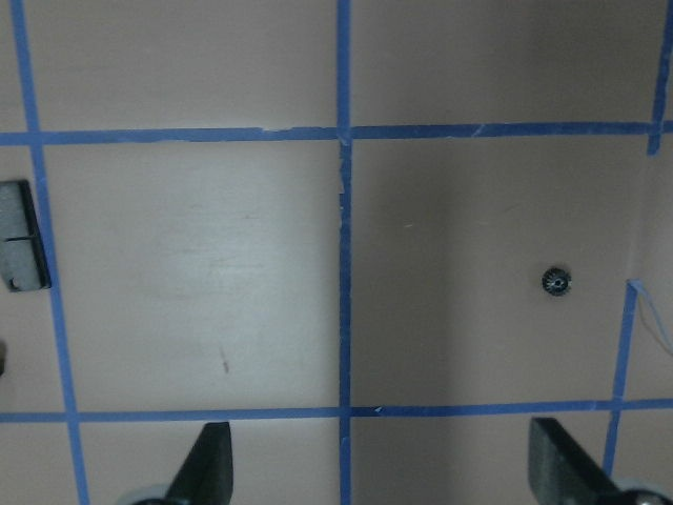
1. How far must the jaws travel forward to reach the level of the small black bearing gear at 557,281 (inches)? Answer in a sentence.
The gripper's remaining advance to be level with the small black bearing gear at 557,281 is 8.9 in.
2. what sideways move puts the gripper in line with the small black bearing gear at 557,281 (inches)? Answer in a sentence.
Taken left-right from the claw, the small black bearing gear at 557,281 is located 6.3 in right.
